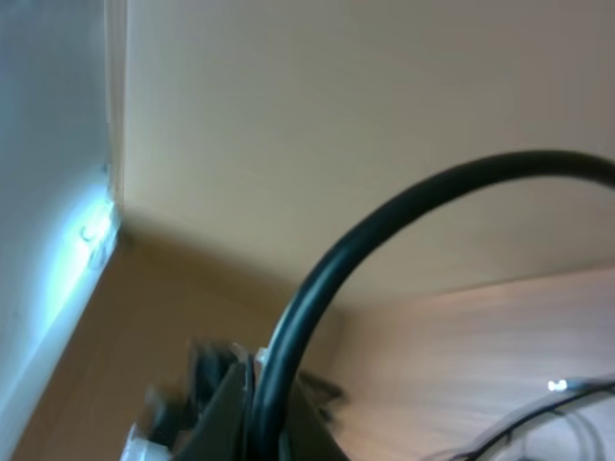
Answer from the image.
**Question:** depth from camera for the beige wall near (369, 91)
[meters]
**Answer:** The camera is 0.494 m from the beige wall near (369, 91).

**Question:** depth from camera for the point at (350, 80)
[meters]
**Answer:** The camera is 0.490 m from the point at (350, 80).

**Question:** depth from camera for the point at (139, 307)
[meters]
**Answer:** The camera is 1.143 m from the point at (139, 307).

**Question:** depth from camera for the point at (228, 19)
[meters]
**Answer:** The camera is 0.477 m from the point at (228, 19).

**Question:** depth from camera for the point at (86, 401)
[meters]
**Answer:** The camera is 1.035 m from the point at (86, 401).

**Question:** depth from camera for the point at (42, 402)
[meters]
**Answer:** The camera is 1.001 m from the point at (42, 402).

